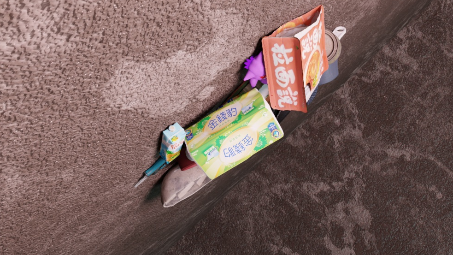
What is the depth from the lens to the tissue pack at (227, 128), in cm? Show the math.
Edge pixels: (188, 157), (270, 106)
True span across the line of sight ~ 21.3 cm
Apparent span = sqrt((270 - 188)**2 + (157 - 106)**2) = 97 px
Focal length ~ 420 px
Depth = focal length * true span / apparent span = 420 * 21.3 / 97 = 92.2 cm
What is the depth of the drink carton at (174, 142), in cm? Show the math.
Edge pixels: (178, 123), (164, 160)
True span across the line of sight ~ 8.3 cm
Apparent span = sqrt((178 - 164)**2 + (160 - 123)**2) = 40 px
Depth = focal length * true span / apparent span = 420 * 8.3 / 40 = 87.2 cm
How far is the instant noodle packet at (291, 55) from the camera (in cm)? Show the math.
Edge pixels: (295, 18), (302, 112)
True span across the line of sight ~ 20.3 cm
Apparent span = sqrt((302 - 295)**2 + (112 - 18)**2) = 94 px
Depth = focal length * true span / apparent span = 420 * 20.3 / 94 = 90.7 cm
